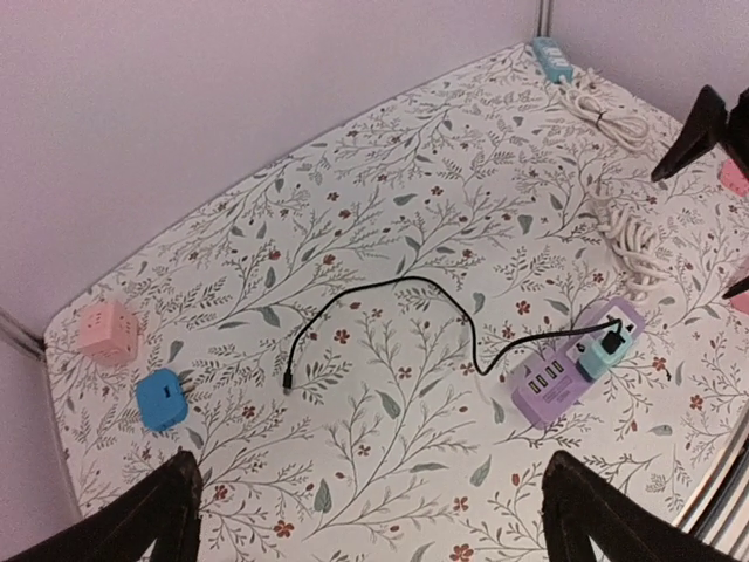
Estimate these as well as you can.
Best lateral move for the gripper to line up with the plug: right.
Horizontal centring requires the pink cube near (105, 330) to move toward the right.
